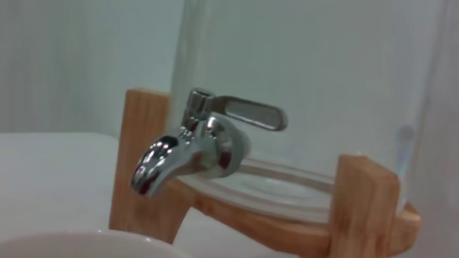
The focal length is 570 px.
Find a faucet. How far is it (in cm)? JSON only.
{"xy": [207, 145], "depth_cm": 31.1}
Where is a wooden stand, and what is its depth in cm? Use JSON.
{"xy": [344, 251], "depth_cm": 28.3}
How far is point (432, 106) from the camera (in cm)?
46.3
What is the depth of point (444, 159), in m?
0.454
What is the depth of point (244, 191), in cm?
32.3
